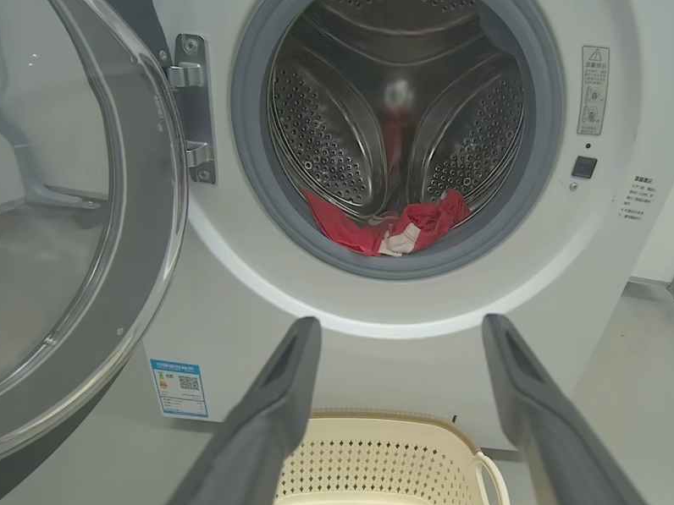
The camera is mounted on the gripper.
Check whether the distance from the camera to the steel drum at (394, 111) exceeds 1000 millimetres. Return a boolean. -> false
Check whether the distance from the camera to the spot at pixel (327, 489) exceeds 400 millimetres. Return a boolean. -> true
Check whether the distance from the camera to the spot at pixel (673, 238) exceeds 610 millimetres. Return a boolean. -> true
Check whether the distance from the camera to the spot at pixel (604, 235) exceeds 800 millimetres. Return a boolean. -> false
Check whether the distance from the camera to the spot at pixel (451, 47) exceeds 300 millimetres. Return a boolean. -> true
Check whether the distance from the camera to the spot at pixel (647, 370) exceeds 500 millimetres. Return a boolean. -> true
